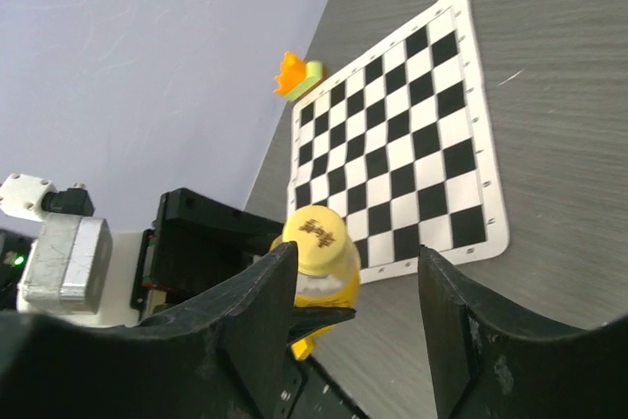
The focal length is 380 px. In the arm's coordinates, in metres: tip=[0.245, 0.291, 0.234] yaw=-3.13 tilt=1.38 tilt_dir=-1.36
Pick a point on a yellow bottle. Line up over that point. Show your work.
Yellow bottle: pixel (329, 252)
Spot straight below the gripper: (554, 314)
Error right in the picture ≈ -0.020 m
Error up in the picture ≈ 0.005 m
Picture right, in the arm's axes = (cos(yaw), sin(yaw)) = (cos(-3.13), sin(-3.13)) = (-1.000, -0.012)
Picture up, in the arm's axes = (-sin(yaw), cos(yaw)) = (0.012, -1.000)
Move = error right · picture right + error up · picture up = -0.020 · (-1.000, -0.012) + 0.005 · (0.012, -1.000) = (0.020, -0.005) m
Goal = tip + move = (0.245, 0.291) + (0.020, -0.005) = (0.265, 0.286) m
Distance to move = √(0.020² + (-0.005)²) = 0.021 m
Lined up to begin with (within 0.02 m)? 0.021 ≥ 0.02, so no
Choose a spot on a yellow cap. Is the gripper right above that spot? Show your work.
Yellow cap: pixel (316, 226)
Spot straight below the gripper: (554, 314)
Error right in the picture ≈ -0.024 m
Error up in the picture ≈ 0.017 m
Picture right, in the arm's axes = (cos(yaw), sin(yaw)) = (cos(-3.13), sin(-3.13)) = (-1.000, -0.012)
Picture up, in the arm's axes = (-sin(yaw), cos(yaw)) = (0.012, -1.000)
Move = error right · picture right + error up · picture up = -0.024 · (-1.000, -0.012) + 0.017 · (0.012, -1.000) = (0.024, -0.017) m
Goal = tip + move = (0.245, 0.291) + (0.024, -0.017) = (0.269, 0.274) m
Distance to move = √(0.024² + (-0.017)²) = 0.029 m
Lined up (within 0.02 m)? 0.029 ≥ 0.02, so no
